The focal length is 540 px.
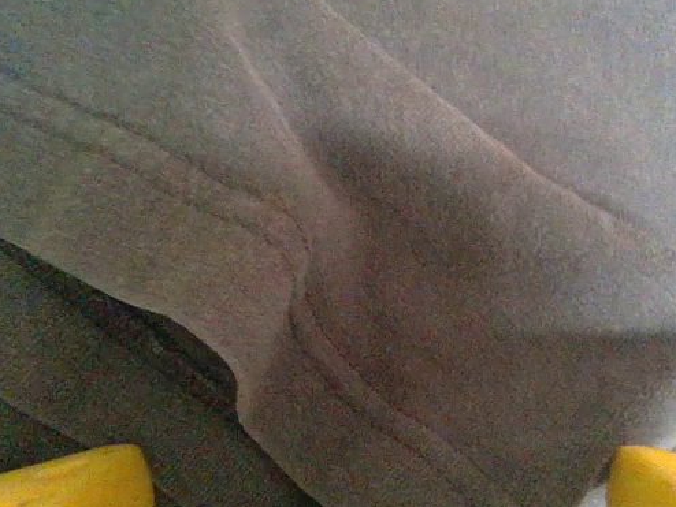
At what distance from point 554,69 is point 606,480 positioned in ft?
0.310

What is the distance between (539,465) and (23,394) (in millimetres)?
88

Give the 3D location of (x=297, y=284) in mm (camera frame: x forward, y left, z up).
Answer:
(96, 7, -6)

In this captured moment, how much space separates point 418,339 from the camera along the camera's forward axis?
9.9 centimetres

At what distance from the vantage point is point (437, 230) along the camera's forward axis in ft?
0.339

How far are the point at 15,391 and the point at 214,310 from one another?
3.7 centimetres

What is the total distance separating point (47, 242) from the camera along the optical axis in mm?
91

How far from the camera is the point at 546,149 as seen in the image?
0.419 ft

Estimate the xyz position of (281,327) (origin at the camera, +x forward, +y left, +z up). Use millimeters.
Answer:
(93, 10, -13)

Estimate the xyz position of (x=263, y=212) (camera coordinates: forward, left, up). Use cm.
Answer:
(9.5, 1.3, 0.7)

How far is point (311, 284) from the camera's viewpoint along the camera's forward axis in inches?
3.89

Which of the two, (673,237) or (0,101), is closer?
(0,101)

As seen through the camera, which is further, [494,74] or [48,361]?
[494,74]

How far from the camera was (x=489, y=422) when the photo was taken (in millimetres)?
93

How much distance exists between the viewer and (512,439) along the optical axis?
9.2 centimetres

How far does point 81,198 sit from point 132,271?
16 millimetres

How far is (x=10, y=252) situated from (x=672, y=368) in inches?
4.68

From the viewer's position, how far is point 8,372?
0.301 feet

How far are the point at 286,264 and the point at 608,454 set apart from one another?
2.56 inches

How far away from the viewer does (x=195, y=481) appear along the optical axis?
9.2cm

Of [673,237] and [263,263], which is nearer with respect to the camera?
[263,263]
